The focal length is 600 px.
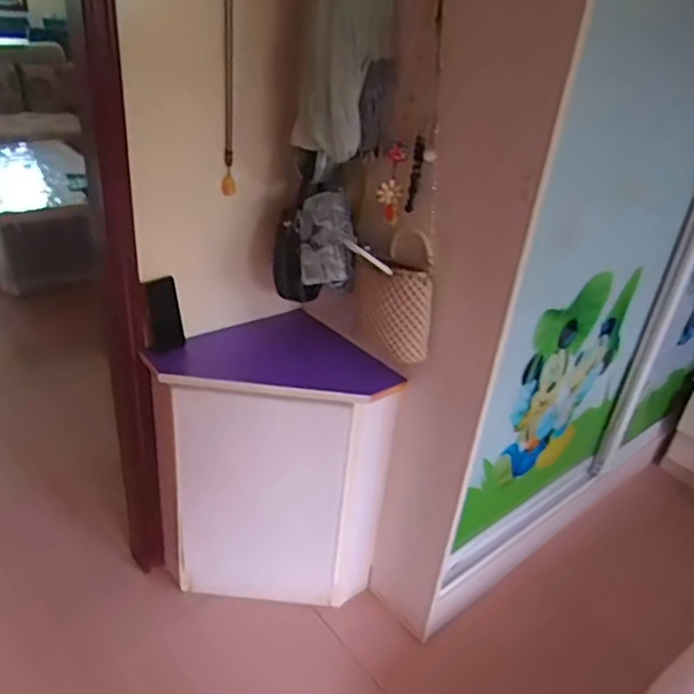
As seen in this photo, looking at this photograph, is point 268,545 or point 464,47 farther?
point 268,545

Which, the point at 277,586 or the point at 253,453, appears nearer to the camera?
the point at 253,453

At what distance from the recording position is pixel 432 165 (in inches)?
40.73

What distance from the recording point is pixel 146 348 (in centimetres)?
128.1

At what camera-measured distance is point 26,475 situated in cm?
183.9

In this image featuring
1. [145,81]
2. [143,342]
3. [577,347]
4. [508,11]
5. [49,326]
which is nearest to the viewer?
[508,11]

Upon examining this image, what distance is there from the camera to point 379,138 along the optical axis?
1112mm

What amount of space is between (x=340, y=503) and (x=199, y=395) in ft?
1.43

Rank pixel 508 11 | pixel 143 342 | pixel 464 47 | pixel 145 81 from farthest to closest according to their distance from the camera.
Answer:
pixel 143 342 → pixel 145 81 → pixel 464 47 → pixel 508 11

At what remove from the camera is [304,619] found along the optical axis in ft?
5.12

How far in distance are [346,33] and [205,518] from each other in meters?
1.11

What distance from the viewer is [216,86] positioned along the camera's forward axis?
1.13 m

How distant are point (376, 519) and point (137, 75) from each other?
116.8 cm

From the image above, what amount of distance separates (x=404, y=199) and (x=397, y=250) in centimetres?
12.2

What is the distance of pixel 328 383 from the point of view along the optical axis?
138.8 cm

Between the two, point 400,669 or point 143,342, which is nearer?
point 143,342

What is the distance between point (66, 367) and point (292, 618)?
4.176 feet

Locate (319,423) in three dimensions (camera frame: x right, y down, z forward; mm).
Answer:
(-59, 167, 1307)

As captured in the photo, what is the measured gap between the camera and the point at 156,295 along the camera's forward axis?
124.1cm

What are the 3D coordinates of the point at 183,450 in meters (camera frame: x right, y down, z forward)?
(-0.370, 0.233, 1.349)

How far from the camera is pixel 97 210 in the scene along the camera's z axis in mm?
1185

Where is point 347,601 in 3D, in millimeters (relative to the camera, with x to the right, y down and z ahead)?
(1, 669, 1572)

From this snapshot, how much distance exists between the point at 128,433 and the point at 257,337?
0.38 m
